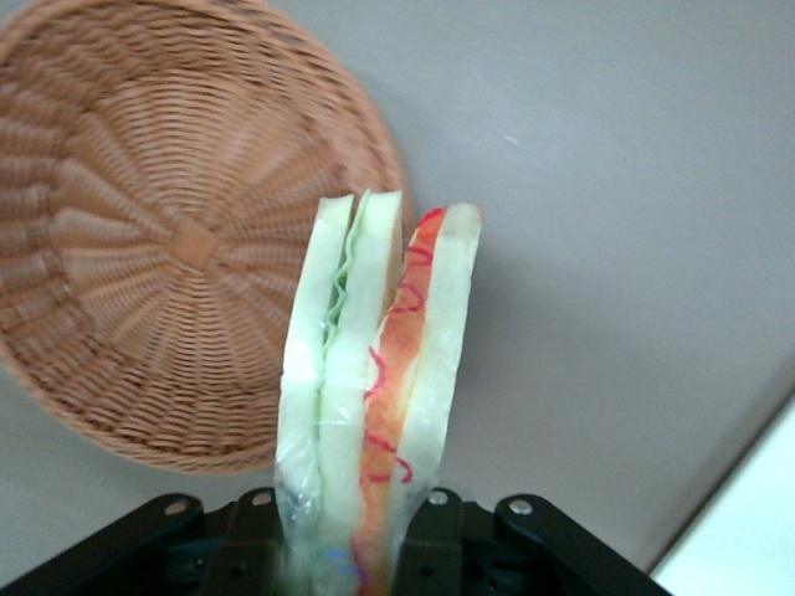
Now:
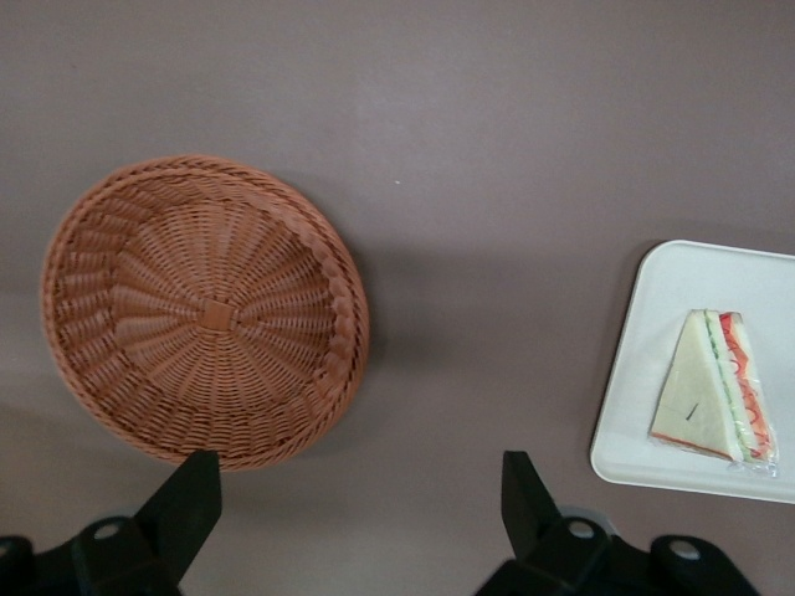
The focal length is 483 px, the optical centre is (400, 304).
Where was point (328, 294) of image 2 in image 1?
hidden
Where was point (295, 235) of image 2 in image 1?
[340, 167]
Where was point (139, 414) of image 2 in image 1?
[49, 344]
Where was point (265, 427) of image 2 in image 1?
[213, 419]
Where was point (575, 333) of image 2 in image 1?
[679, 432]
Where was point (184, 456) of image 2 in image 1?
[89, 423]
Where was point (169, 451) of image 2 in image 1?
[71, 410]
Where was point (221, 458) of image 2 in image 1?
[139, 443]
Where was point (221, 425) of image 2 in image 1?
[157, 395]
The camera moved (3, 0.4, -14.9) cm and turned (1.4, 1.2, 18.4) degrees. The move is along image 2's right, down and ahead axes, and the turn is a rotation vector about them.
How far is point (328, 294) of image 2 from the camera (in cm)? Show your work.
Same point in image 1: hidden, so can't triangulate
Depth ≈ 45.9 cm
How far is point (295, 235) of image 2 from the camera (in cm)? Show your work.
Same point in image 1: (340, 167)
Lens distortion: small
Corrected for the turn = (340, 167) rotated by (-1.4, -1.2, -18.4) degrees = (292, 206)
Disparity in y = 206 − 235 = -29 px
Pixels from centre = 206 − 304 = -98 px
Depth = (focal length × move down − pixels from centre × move ahead) ÷ disparity = (483 × 0.4 − (-98) × (-14.9)) ÷ (-29) = (193.2 − 1460.2) ÷ (-29) = -1267 ÷ (-29) = 43.7 cm
